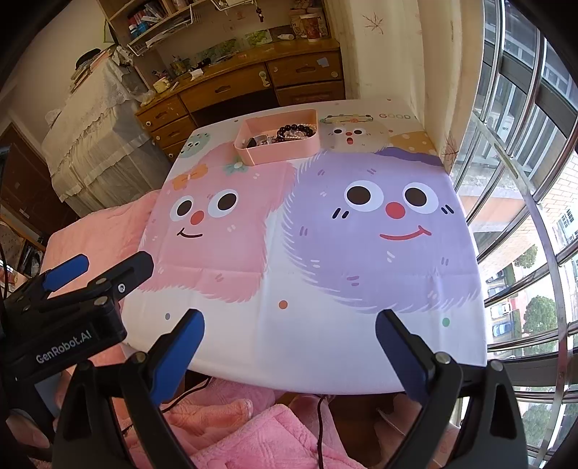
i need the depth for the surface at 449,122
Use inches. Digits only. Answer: 10.2
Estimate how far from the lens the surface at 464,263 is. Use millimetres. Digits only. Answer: 257
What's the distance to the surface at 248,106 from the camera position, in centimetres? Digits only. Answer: 98.6
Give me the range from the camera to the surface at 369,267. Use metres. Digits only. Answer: 0.294
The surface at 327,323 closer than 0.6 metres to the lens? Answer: Yes
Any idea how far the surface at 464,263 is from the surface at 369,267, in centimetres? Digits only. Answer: 15.6
